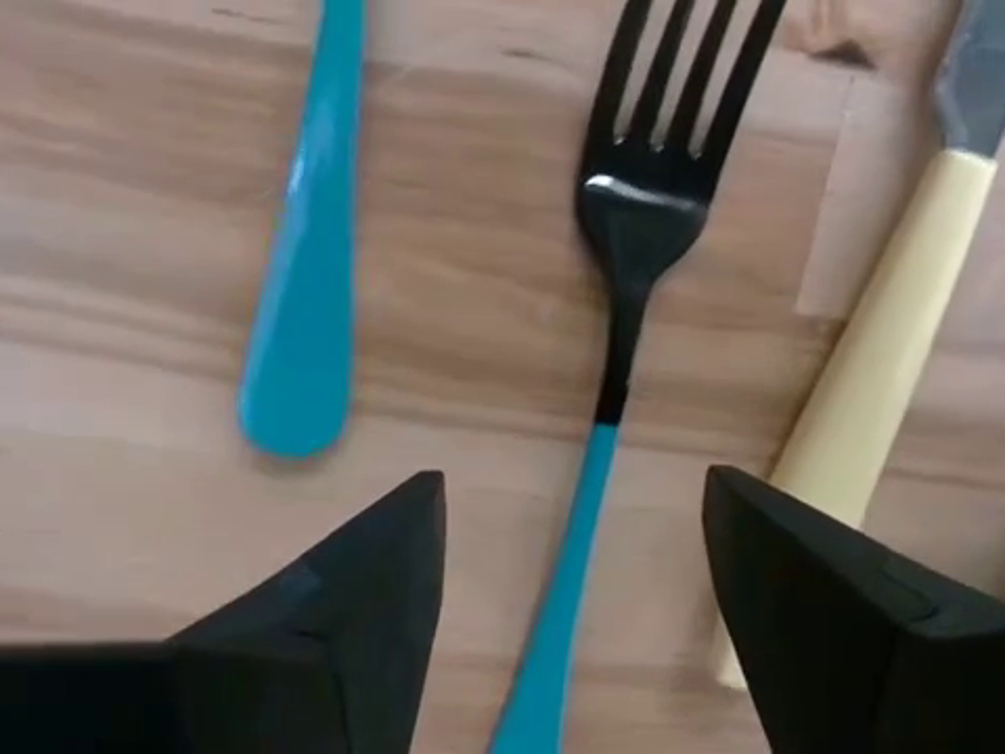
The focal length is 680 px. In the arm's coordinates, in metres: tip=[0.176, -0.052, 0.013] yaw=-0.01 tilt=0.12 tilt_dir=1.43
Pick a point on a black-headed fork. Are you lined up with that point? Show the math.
Black-headed fork: at (618, 315)
Where the gripper would land: (563, 438)
Gap right in the picture ~ 0.010 m
Gap up in the picture ~ 0.026 m
Picture right, in the arm's axes = (cos(yaw), sin(yaw)) = (cos(-0.01), sin(-0.01)) = (1.000, -0.010)
Picture up, in the arm's axes = (-sin(yaw), cos(yaw)) = (0.010, 1.000)
Move = gap right * picture right + gap up * picture up = 0.010 * (1.000, -0.010) + 0.026 * (0.010, 1.000) = (0.010, 0.026) m
Goal = tip + move = (0.176, -0.052) + (0.010, 0.026) = (0.186, -0.026) m
Distance to move = sqrt(0.010**2 + 0.026**2) = 0.028 m
Lined up (within 0.02 m)? 0.028 >= 0.02, so no
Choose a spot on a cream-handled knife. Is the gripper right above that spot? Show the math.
Cream-handled knife: at (874, 359)
Where the gripper would land: (563, 438)
Gap right in the picture ~ 0.059 m
Gap up in the picture ~ 0.018 m
Picture right, in the arm's axes = (cos(yaw), sin(yaw)) = (cos(-0.01), sin(-0.01)) = (1.000, -0.010)
Picture up, in the arm's axes = (-sin(yaw), cos(yaw)) = (0.010, 1.000)
Move = gap right * picture right + gap up * picture up = 0.059 * (1.000, -0.010) + 0.018 * (0.010, 1.000) = (0.059, 0.017) m
Goal = tip + move = (0.176, -0.052) + (0.059, 0.017) = (0.235, -0.035) m
Distance to move = sqrt(0.059**2 + 0.017**2) = 0.061 m
Lined up (within 0.02 m)? 0.061 >= 0.02, so no
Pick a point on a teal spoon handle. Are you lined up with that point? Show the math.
Teal spoon handle: at (298, 231)
Where the gripper would land: (563, 438)
Gap right in the picture ~ -0.049 m
Gap up in the picture ~ 0.042 m
Picture right, in the arm's axes = (cos(yaw), sin(yaw)) = (cos(-0.01), sin(-0.01)) = (1.000, -0.010)
Picture up, in the arm's axes = (-sin(yaw), cos(yaw)) = (0.010, 1.000)
Move = gap right * picture right + gap up * picture up = -0.049 * (1.000, -0.010) + 0.042 * (0.010, 1.000) = (-0.049, 0.042) m
Goal = tip + move = (0.176, -0.052) + (-0.049, 0.042) = (0.127, -0.010) m
Distance to move = sqrt((-0.049)**2 + 0.042**2) = 0.065 m
Lined up (within 0.02 m)? 0.065 >= 0.02, so no
